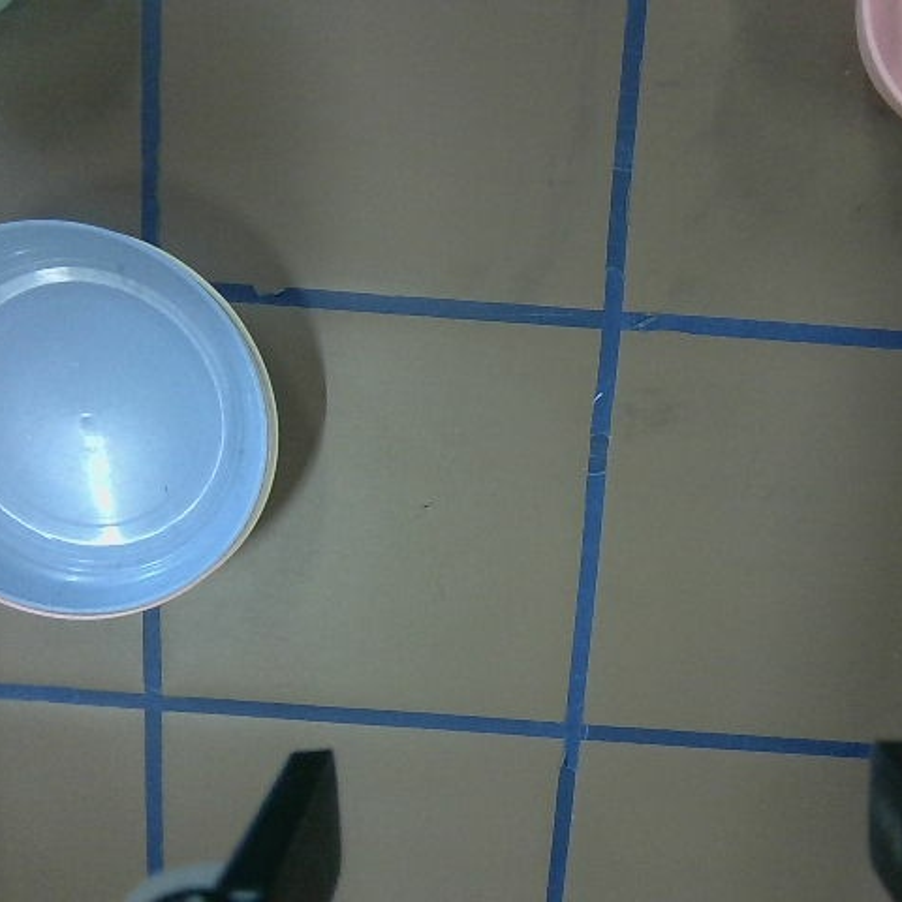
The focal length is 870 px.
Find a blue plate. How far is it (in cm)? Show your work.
Position in the image: (102, 431)
Edge pixels: (102, 230), (102, 615)
Size in the image = 615 − 230 = 385 px
True size ≈ 20.0 cm
Depth = focal length × true size / size in the image = 870 × 20.0 / 385 = 45.2 cm
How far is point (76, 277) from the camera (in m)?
0.449
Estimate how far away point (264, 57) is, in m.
0.444
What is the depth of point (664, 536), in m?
0.490
